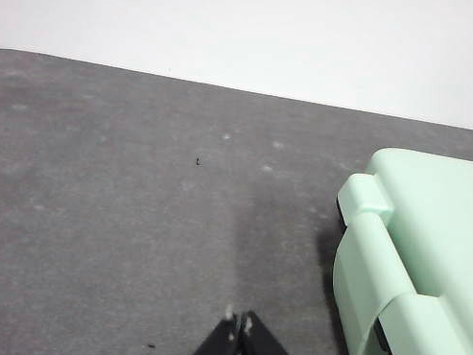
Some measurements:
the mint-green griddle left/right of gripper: right
